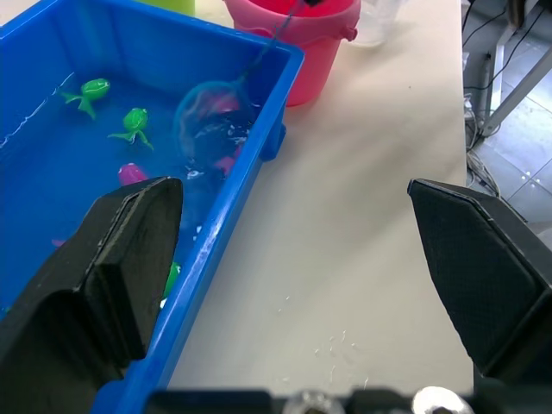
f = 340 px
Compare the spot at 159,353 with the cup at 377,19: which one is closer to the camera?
The spot at 159,353 is nearer the lens.
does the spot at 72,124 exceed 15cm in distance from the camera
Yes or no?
yes
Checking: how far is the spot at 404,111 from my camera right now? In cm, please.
36.2cm.
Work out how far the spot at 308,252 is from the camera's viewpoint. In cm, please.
The camera is 25.8cm from the spot at 308,252.
